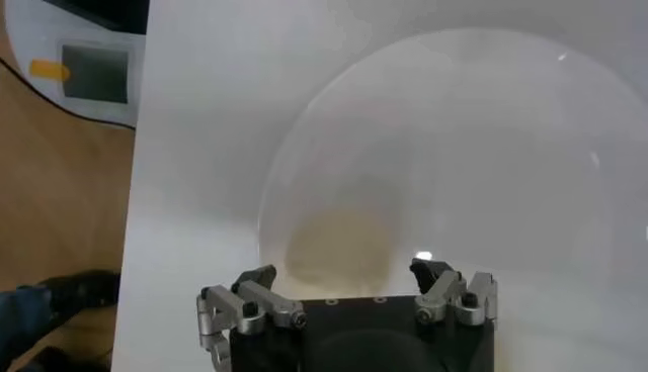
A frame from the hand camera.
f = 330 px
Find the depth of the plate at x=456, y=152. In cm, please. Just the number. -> 25.4
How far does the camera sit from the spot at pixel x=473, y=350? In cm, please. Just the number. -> 13.1
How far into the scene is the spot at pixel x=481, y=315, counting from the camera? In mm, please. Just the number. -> 145
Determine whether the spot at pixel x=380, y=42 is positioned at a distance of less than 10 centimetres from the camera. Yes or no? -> No
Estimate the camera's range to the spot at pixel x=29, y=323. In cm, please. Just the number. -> 81.7
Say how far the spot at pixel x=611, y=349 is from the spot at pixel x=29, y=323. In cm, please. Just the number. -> 112.5
